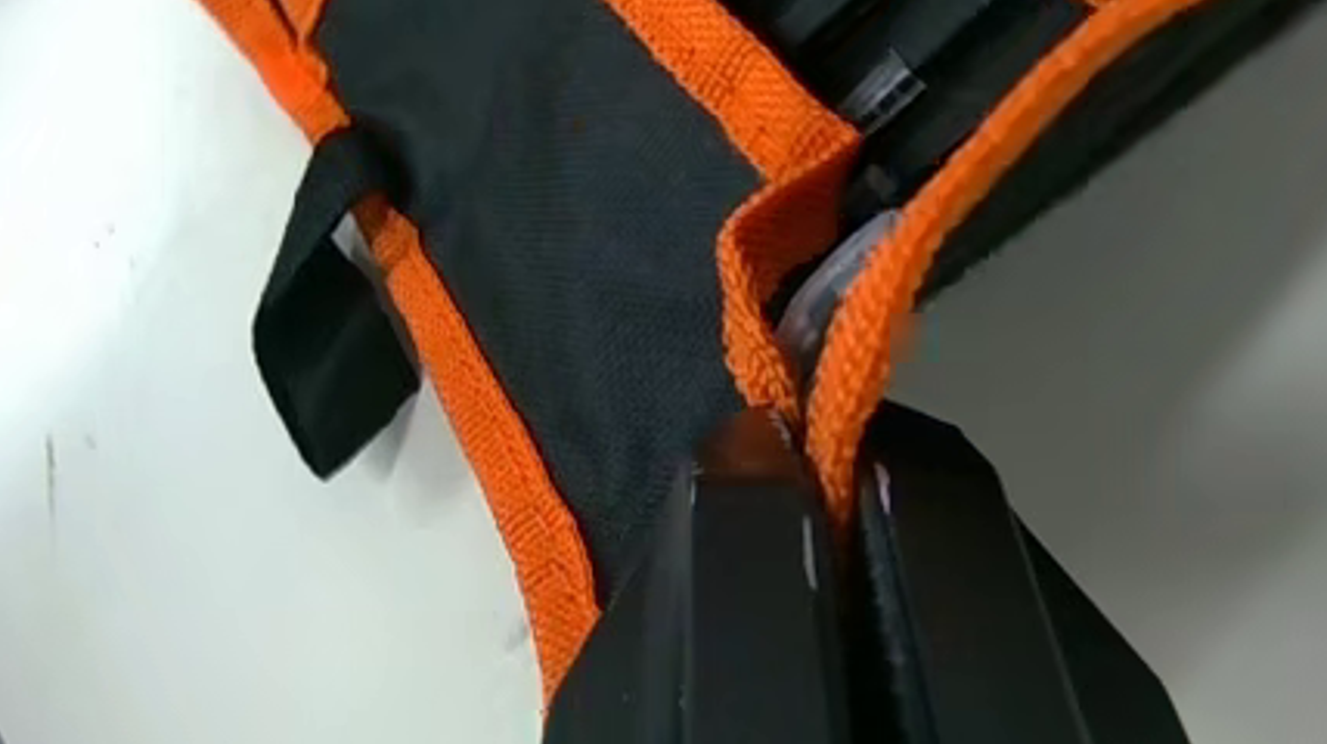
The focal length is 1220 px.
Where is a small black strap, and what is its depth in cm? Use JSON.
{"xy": [330, 345], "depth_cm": 17.4}
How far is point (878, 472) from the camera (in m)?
0.077
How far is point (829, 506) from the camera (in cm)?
7.8
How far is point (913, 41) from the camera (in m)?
0.122
